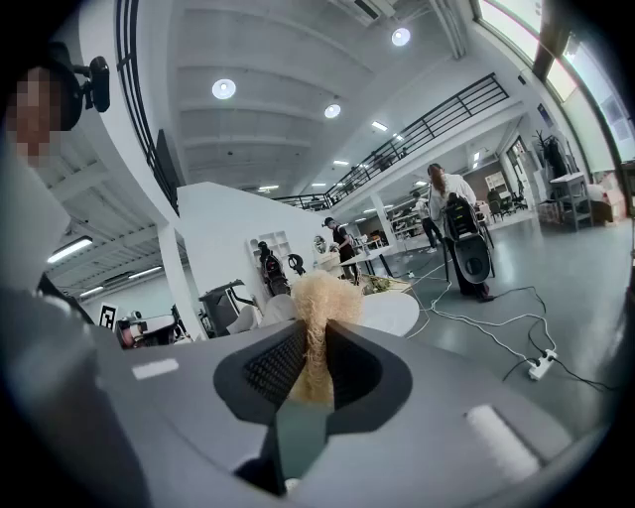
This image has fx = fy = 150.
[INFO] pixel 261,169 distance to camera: 6.26 m
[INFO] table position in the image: 394,312
